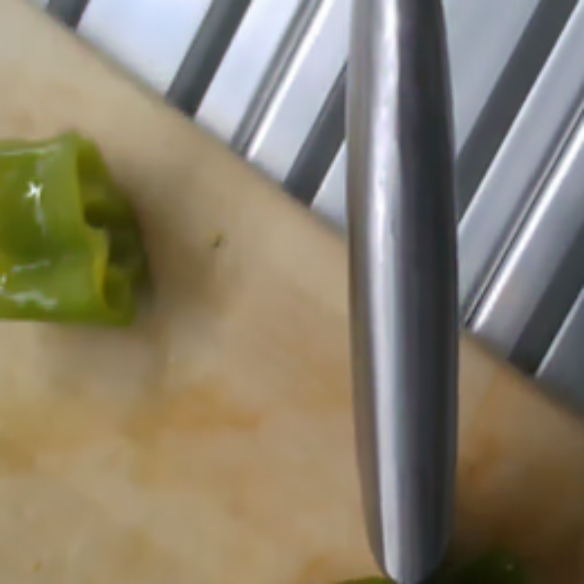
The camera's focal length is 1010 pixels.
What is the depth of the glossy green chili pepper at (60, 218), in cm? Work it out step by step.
True span ≈ 4.4 cm
Edge pixels: (51, 139), (72, 321)
Apparent span = √((72 − 51)² + (321 − 139)²) = 183 px
Depth = focal length × true span / apparent span = 1010 × 4.4 / 183 = 24.3 cm
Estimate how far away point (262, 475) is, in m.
0.272
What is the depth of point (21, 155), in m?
0.244
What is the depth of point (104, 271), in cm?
24.9
